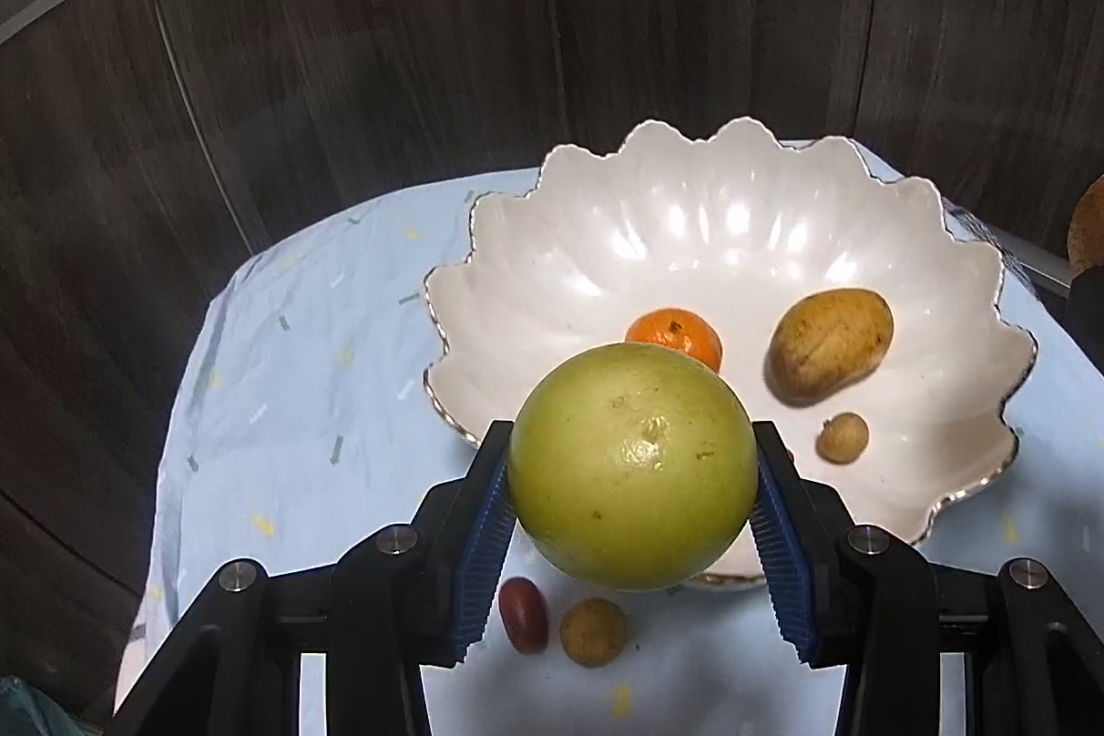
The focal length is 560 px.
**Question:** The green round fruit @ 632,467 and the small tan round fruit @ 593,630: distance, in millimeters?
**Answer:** 136 mm.

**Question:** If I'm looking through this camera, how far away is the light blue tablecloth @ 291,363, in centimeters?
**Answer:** 29.0 cm.

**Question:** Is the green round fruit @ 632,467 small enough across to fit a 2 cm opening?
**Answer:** Nope.

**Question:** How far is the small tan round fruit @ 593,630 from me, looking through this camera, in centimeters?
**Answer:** 17.8 cm.

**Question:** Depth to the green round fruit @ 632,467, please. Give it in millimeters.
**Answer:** 83 mm.

